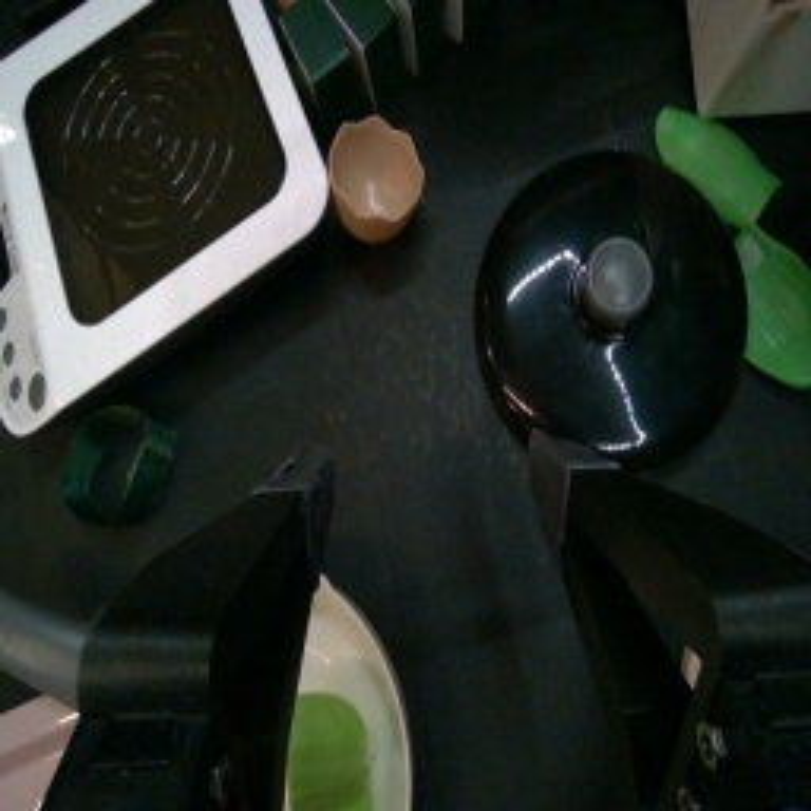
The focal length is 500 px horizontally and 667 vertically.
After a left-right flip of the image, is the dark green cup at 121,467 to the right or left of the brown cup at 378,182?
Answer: Right
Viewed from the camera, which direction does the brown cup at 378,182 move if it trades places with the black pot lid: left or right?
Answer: Right
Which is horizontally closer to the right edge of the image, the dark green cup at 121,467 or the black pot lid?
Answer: The black pot lid
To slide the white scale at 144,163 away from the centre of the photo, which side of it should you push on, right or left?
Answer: Right
